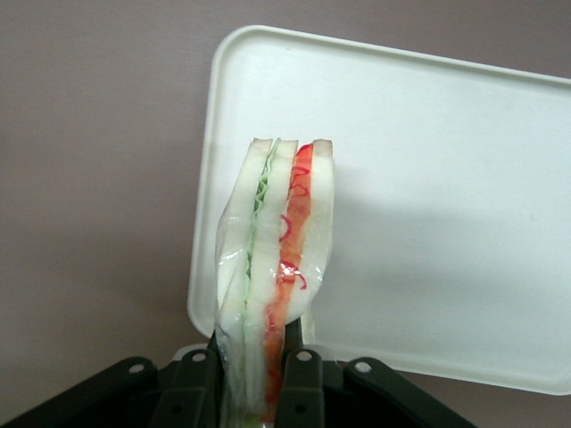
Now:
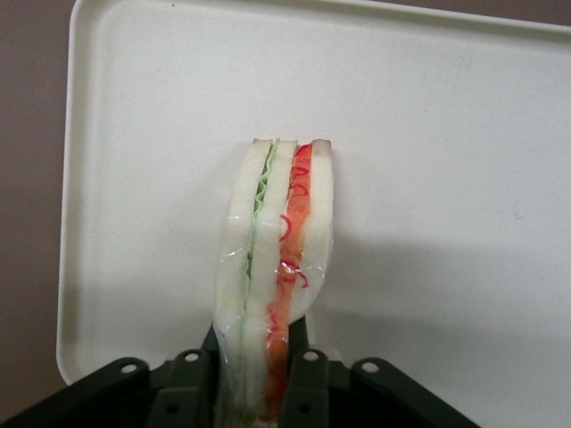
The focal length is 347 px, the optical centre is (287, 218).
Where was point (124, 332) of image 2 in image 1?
hidden
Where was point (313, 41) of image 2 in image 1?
[395, 82]
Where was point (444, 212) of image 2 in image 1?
[480, 213]
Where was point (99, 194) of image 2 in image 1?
[223, 190]
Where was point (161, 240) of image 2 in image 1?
hidden
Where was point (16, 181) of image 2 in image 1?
[160, 178]
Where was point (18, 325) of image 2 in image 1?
[157, 283]
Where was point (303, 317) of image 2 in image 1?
on the gripper
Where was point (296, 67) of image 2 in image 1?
[380, 101]
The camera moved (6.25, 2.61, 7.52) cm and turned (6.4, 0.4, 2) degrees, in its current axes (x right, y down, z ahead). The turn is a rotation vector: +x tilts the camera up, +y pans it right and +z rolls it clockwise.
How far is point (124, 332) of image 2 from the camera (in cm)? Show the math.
In image 1: hidden, so can't triangulate
Depth by eye: about 22.9 cm
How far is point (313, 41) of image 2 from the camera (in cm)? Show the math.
In image 1: (395, 82)
Lens distortion: small
Corrected for the turn = (395, 82) rotated by (-6.4, -0.4, -2) degrees = (384, 122)
Parallax in y = 122 - 41 = 81 px
Pixels from centre = 122 - 218 = -96 px
Depth = (focal length * move down - pixels from centre * move ahead) / parallax = (347 * 2.61 - (-96) * 7.52) / 81 = (905.67 - (-721.92)) / 81 = 1627.59 / 81 = 20.1 cm
